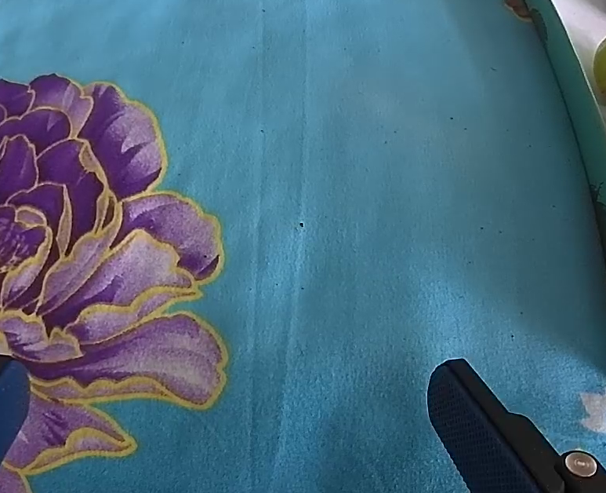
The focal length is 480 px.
farther-by point x=52, y=16 vs point x=593, y=283	5.0 centimetres.
farther-by point x=468, y=125 vs point x=157, y=357	3.4 centimetres.
point x=252, y=406 distance from lens	13.7 centimetres.
